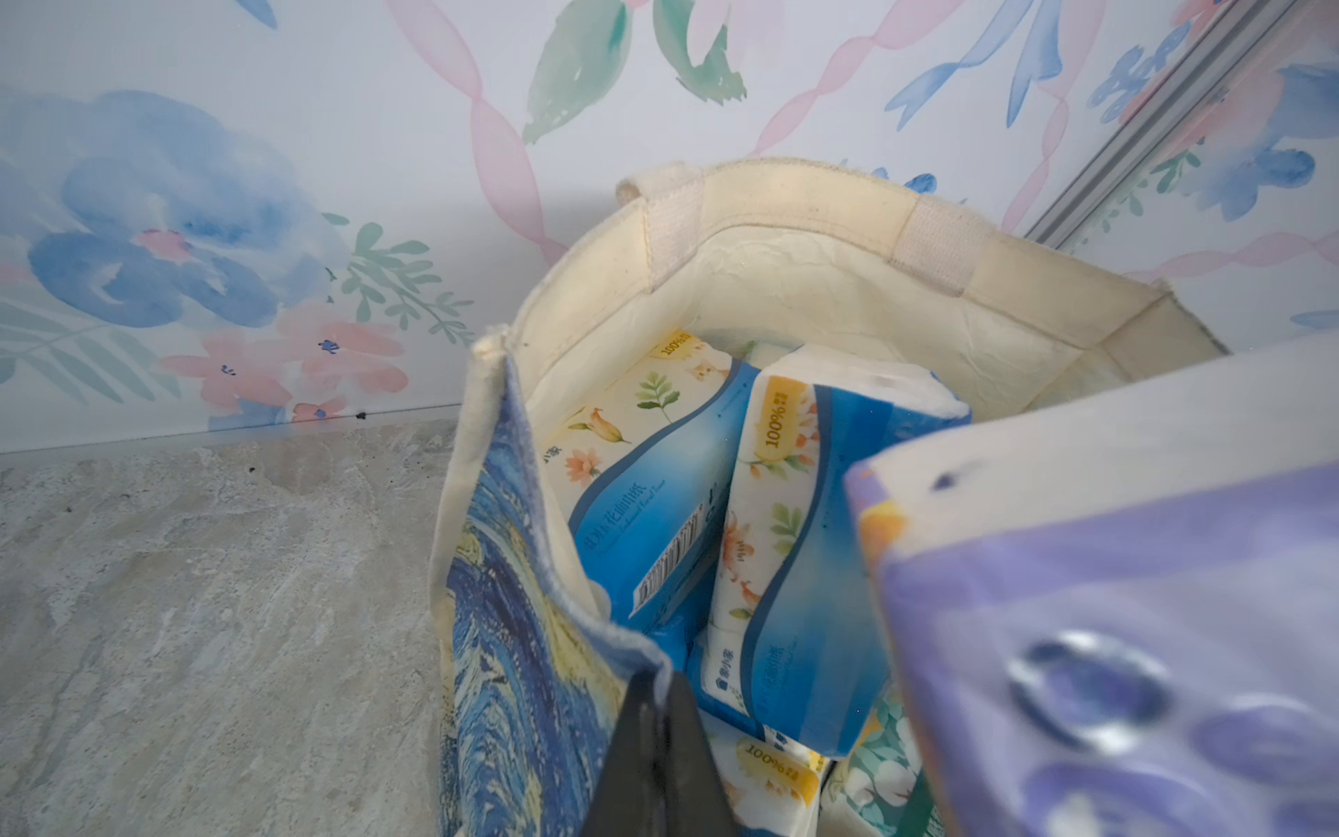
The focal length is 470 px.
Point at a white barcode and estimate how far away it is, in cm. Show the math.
Position in the image: (671, 556)
Opposite edges: (632, 609), (705, 512)
Size in pixels = √((705 - 632)² + (609 - 512)²) = 121 px
Actual size ≈ 4.2 cm
Distance from the camera = focal length × actual size / size in pixels = 470 × 4.2 / 121 = 16.3 cm
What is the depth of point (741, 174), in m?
0.22
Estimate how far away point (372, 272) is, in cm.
32.1
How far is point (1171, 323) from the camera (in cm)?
18.5
